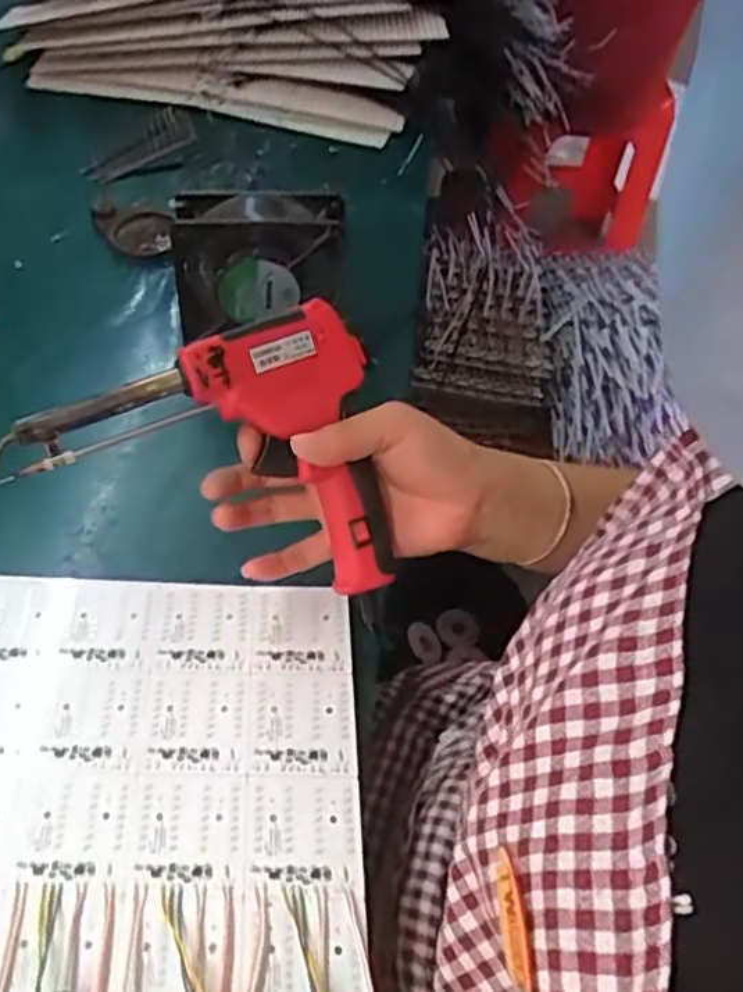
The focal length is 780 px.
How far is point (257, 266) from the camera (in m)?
0.553
